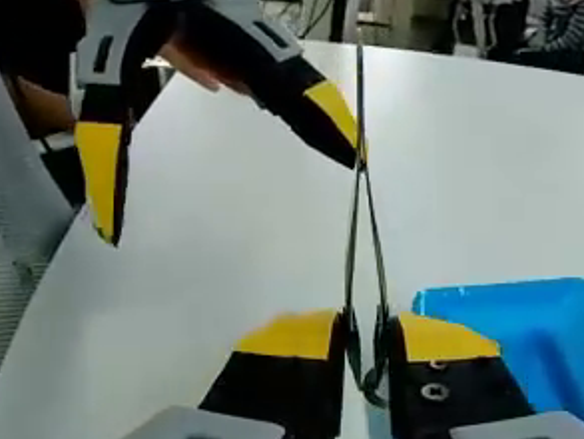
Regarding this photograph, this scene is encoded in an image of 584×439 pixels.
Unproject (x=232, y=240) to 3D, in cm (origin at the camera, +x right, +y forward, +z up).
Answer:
(-4.6, 32.1, -1.7)

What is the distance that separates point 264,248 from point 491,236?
18.9cm

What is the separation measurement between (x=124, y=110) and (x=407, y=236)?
0.24 m

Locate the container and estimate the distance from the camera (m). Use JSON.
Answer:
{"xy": [569, 378], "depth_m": 0.214}

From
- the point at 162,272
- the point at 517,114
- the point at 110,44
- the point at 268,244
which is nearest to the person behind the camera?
the point at 110,44

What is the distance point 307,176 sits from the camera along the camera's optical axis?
1.281 ft

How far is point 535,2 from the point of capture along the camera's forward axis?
6.592 feet

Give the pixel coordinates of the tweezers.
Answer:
[365, 216]

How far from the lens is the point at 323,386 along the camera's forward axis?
7.9cm

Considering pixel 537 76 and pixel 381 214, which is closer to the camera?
pixel 381 214

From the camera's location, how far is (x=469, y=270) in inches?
11.88

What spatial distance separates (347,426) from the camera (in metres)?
0.21

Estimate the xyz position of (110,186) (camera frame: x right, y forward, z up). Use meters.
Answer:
(-0.072, 0.156, 0.010)

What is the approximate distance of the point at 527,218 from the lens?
35.1 cm

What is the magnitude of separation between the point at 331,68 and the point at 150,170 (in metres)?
0.36

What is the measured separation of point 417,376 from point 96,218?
129mm

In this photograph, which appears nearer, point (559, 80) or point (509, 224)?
point (509, 224)

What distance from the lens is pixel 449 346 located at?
0.09m

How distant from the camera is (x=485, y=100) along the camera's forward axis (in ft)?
1.85
